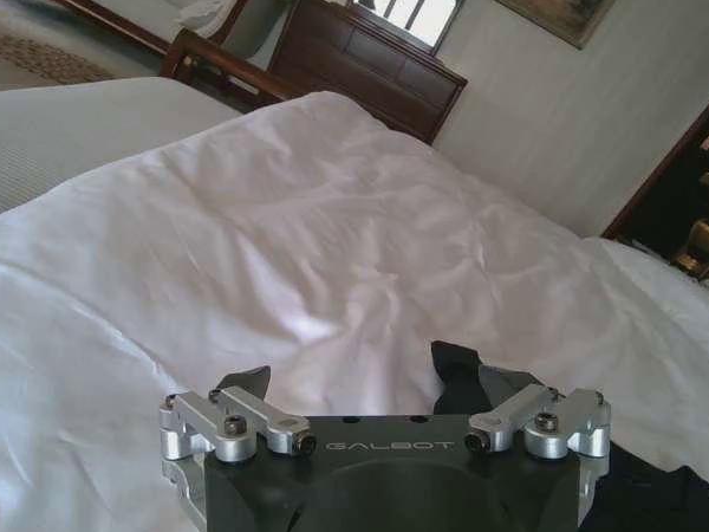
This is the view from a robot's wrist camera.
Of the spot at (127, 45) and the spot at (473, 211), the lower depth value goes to the spot at (473, 211).
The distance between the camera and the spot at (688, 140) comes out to 3.19 m.
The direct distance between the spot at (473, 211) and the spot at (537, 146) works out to 2.68 m.
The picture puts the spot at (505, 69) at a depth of 3.23 m.
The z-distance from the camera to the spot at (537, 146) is 3.41 m.
